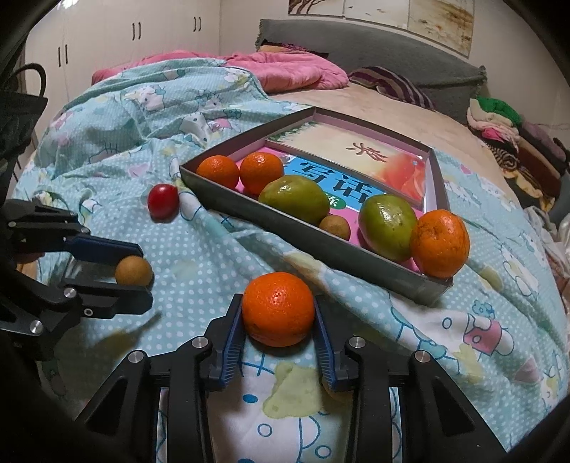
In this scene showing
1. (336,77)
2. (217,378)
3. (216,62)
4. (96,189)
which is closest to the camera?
(217,378)

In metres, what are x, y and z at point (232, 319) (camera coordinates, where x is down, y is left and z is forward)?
(0.035, 0.022, 0.095)

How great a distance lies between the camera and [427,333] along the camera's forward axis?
10.2 centimetres

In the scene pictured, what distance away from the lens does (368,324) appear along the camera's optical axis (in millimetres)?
103

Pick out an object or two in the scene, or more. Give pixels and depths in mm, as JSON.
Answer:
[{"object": "loose round orange tangerine", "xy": [279, 309], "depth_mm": 97}, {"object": "teal dotted bedsheet", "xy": [213, 249], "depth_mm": 143}, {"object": "shallow grey cardboard tray", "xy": [356, 259], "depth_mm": 123}]

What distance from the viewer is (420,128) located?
0.518 meters

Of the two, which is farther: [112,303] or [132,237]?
[132,237]

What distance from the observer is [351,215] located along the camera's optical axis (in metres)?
0.183

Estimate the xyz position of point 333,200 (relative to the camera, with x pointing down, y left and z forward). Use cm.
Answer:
(-4.0, -4.9, 19.6)

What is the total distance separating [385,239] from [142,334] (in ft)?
0.539

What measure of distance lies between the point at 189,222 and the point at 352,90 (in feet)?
3.829

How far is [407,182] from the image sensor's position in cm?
21.9

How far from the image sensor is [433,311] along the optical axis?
11.0 centimetres

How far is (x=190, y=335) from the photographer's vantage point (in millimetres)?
107

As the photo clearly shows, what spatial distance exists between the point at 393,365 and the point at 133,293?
0.412ft

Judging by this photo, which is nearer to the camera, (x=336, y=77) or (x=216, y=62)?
(x=216, y=62)

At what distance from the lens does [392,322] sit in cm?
9.5

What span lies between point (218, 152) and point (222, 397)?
0.209 metres
